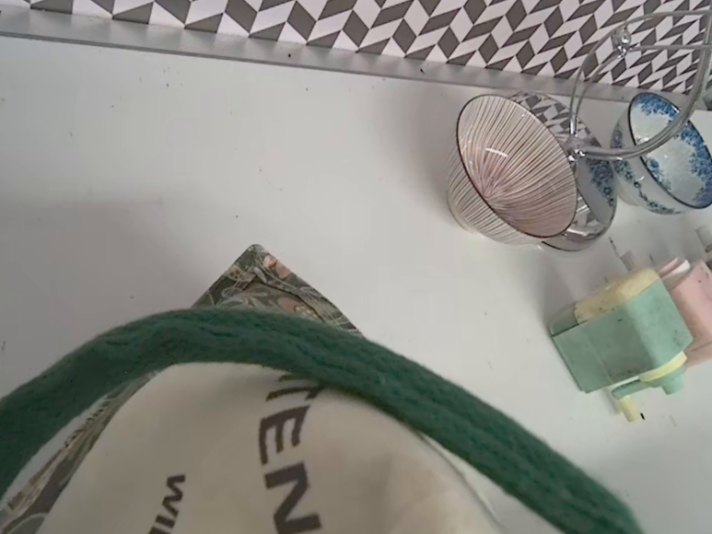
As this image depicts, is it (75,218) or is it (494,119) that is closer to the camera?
(75,218)

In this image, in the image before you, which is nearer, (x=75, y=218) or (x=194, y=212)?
(x=75, y=218)

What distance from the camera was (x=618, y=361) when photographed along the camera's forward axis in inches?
19.77

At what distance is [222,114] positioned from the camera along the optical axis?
0.461 meters

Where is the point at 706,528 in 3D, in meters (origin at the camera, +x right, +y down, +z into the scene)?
(0.296, 0.209, 0.548)

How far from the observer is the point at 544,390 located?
20.12 inches

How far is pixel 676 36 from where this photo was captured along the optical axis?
0.743 m

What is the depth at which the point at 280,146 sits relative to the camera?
47.6 centimetres

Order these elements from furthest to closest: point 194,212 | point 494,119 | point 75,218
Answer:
point 494,119 → point 194,212 → point 75,218

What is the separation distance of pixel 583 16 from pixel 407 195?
29.4cm

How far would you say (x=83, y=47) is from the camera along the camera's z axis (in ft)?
1.370

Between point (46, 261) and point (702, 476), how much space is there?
0.563 metres

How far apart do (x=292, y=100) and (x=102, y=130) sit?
6.21 inches

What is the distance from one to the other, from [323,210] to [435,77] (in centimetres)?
22.5

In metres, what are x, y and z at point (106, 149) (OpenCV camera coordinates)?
(-0.167, -0.073, 0.399)

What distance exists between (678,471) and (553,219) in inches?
9.16

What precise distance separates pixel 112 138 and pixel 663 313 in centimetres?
42.5

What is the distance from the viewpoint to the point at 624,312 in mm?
490

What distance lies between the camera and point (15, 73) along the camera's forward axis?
38.3 cm

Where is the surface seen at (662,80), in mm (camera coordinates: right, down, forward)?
(389, -223, 829)

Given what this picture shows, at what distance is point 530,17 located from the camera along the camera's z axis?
622 mm

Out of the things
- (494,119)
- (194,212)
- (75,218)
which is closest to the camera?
(75,218)
